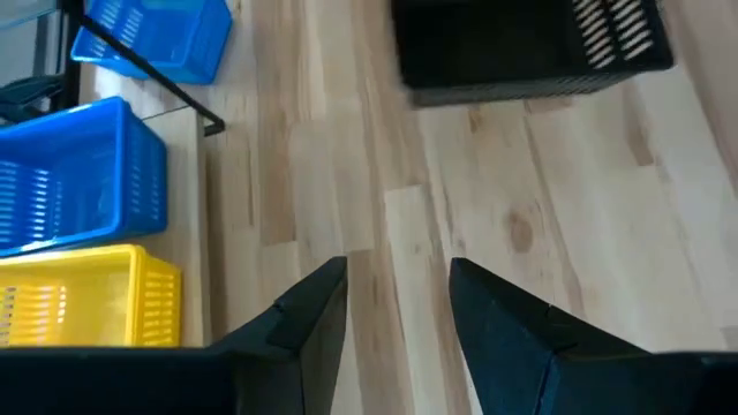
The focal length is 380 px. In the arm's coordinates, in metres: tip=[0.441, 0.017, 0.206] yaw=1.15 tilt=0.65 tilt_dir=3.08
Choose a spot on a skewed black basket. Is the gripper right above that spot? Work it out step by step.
Skewed black basket: pixel (488, 50)
Going straight down, the gripper lands at: (452, 296)
Error right in the picture ≈ 0.046 m
Error up in the picture ≈ 0.221 m
Picture right, in the arm's axes = (cos(yaw), sin(yaw)) = (cos(1.15), sin(1.15)) = (0.408, 0.913)
Picture up, in the arm's axes = (-sin(yaw), cos(yaw)) = (-0.913, 0.408)
Move = error right × picture right + error up × picture up = 0.046 × (0.408, 0.913) + 0.221 × (-0.913, 0.408) = (-0.183, 0.132) m
New position = tip + move = (0.441, 0.017) + (-0.183, 0.132) = (0.258, 0.149) m
Length of the move = √((-0.183)² + 0.132²) = 0.226 m
Lined up (within 0.02 m)? 0.226 ≥ 0.02, so no
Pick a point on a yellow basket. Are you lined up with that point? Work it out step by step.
Yellow basket: pixel (85, 297)
Going straight down, the gripper lands at: (452, 296)
Error right in the picture ≈ -0.325 m
Error up in the picture ≈ -0.001 m
Picture right, in the arm's axes = (cos(yaw), sin(yaw)) = (cos(1.15), sin(1.15)) = (0.408, 0.913)
Picture up, in the arm's axes = (-sin(yaw), cos(yaw)) = (-0.913, 0.408)
Move = error right × picture right + error up × picture up = -0.325 × (0.408, 0.913) + (-0.001) × (-0.913, 0.408) = (-0.132, -0.297) m
New position = tip + move = (0.441, 0.017) + (-0.132, -0.297) = (0.309, -0.280) m
Length of the move = √((-0.132)² + (-0.297)²) = 0.325 m
Lined up (within 0.02 m)? 0.325 ≥ 0.02, so no
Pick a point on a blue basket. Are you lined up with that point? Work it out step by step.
Blue basket: pixel (83, 156)
Going straight down, the gripper lands at: (452, 296)
Error right in the picture ≈ -0.337 m
Error up in the picture ≈ 0.133 m
Picture right, in the arm's axes = (cos(yaw), sin(yaw)) = (cos(1.15), sin(1.15)) = (0.408, 0.913)
Picture up, in the arm's axes = (-sin(yaw), cos(yaw)) = (-0.913, 0.408)
Move = error right × picture right + error up × picture up = -0.337 × (0.408, 0.913) + 0.133 × (-0.913, 0.408) = (-0.259, -0.253) m
New position = tip + move = (0.441, 0.017) + (-0.259, -0.253) = (0.182, -0.236) m
Length of the move = √((-0.259)² + (-0.253)²) = 0.362 m
Lined up (within 0.02 m)? 0.362 ≥ 0.02, so no
